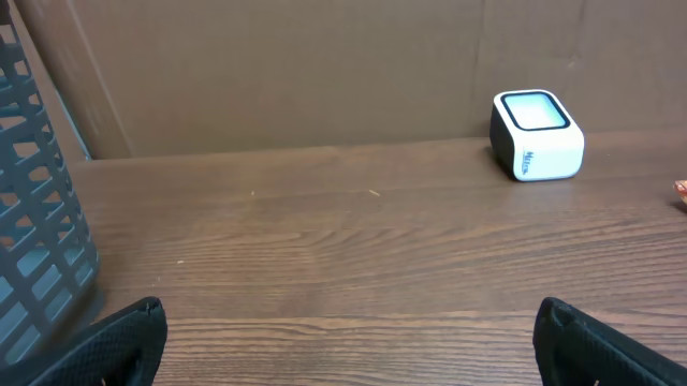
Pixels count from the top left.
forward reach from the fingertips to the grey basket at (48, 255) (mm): 146
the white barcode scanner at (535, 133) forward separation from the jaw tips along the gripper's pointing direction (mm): 366
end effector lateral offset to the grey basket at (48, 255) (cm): 22.8 left
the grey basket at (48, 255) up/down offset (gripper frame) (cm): 8.8 down
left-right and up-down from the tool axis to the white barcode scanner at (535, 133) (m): 0.244 right, 0.054 down
